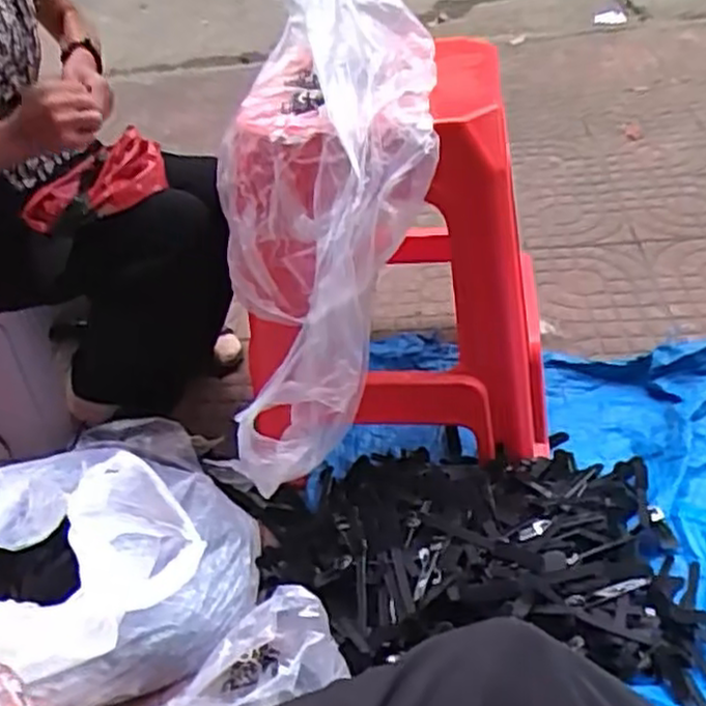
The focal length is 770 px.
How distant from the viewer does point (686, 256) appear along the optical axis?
1.47 m

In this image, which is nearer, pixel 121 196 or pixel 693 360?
pixel 121 196

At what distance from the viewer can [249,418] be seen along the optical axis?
86.5 cm

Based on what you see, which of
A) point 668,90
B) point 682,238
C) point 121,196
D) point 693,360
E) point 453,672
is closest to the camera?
point 453,672

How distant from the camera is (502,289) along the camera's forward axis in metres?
0.96

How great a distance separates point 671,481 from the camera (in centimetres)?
100.7

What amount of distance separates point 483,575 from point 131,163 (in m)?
0.67

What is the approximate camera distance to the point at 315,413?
899 millimetres

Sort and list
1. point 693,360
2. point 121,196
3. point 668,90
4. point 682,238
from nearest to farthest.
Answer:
point 121,196 < point 693,360 < point 682,238 < point 668,90

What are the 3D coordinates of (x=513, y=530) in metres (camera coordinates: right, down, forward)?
(0.181, 0.200, 0.874)

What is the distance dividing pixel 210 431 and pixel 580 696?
0.79 meters

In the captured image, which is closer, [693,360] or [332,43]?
[332,43]

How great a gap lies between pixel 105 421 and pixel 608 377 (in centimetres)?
76.6

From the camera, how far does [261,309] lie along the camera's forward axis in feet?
3.05

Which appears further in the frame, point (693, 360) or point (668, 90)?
point (668, 90)

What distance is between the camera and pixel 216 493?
3.382 feet

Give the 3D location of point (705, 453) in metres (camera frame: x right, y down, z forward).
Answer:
(0.474, 0.135, 1.044)

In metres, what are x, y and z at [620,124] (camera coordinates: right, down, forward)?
(0.699, -0.597, 2.014)

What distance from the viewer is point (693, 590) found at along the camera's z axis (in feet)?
2.94

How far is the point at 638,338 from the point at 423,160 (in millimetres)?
695

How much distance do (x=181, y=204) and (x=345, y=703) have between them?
2.331 ft

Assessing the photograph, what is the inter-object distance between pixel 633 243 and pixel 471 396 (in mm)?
739

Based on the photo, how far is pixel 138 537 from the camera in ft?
2.74
